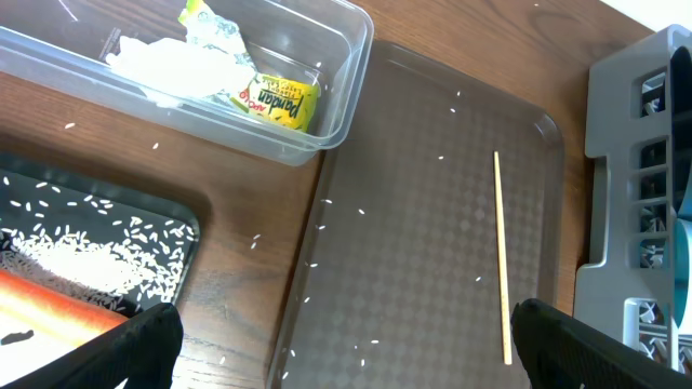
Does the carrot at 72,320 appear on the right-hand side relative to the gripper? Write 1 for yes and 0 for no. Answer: 0
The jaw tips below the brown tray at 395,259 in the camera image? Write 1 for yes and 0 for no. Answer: 1.
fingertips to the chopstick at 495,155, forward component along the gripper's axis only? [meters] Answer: Roughly 0.34 m.
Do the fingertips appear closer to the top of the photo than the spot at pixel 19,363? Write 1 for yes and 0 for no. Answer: 1.
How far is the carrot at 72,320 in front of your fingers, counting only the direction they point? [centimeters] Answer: Still 11 cm.
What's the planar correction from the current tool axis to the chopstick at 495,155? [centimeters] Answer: Move 18 cm to the right and 7 cm down.
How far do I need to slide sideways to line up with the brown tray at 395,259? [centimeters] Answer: 5 cm to the right, roughly.
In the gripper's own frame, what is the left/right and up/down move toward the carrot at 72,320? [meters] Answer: The alignment correction needed for the carrot at 72,320 in the gripper's own frame is 0.20 m to the left and 0.12 m down.
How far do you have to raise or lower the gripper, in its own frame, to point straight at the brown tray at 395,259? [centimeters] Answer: Shift 15 cm down.
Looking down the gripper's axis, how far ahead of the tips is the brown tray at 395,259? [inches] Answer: The brown tray at 395,259: 9 in.
